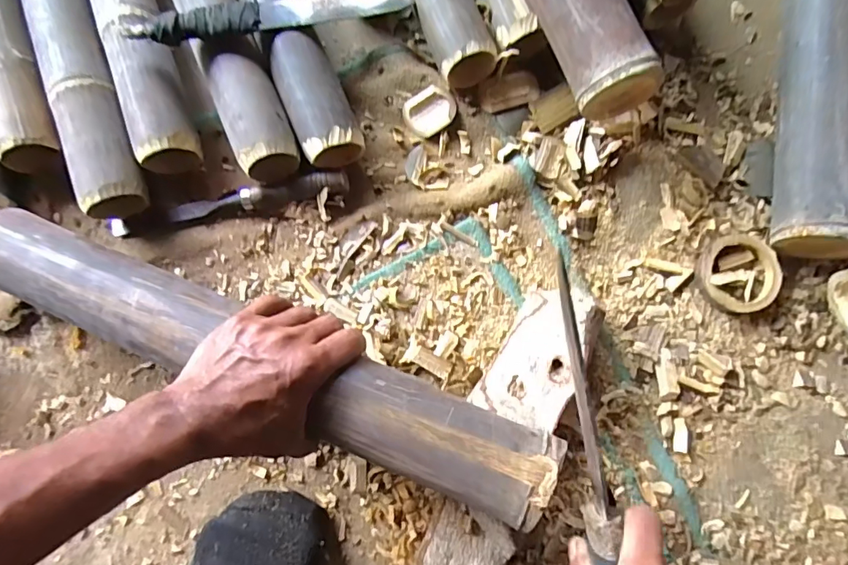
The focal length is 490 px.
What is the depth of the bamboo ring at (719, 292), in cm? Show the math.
Opposite edges: (695, 273), (783, 273)
Actual size ≈ 8.9 cm
Apparent size = 783 - 695 = 88 px
Distance from the camera = focal length · actual size / apparent size = 490 · 8.9 / 88 = 49.6 cm
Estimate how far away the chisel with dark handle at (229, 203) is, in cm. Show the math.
Opposite edges: (110, 229), (348, 181)
Actual size ≈ 25.0 cm
Apparent size = √((348 - 110)² + (229 - 181)²) = 243 px
Distance from the camera = focal length · actual size / apparent size = 490 · 25.0 / 243 = 50.4 cm
